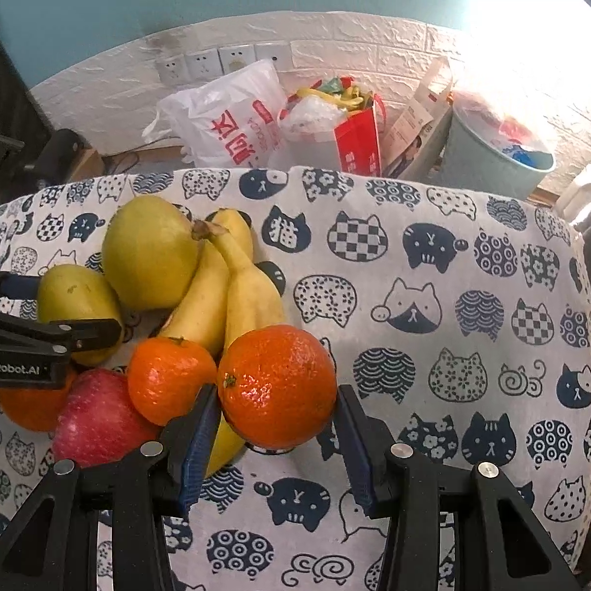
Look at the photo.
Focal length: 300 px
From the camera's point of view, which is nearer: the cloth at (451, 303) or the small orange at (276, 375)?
The small orange
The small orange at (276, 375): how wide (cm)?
4.2 centimeters
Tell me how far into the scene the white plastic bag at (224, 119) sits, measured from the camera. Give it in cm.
53.0 centimeters
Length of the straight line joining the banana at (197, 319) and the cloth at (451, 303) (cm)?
17.0 centimeters
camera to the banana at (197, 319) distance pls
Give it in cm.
17.8 centimeters
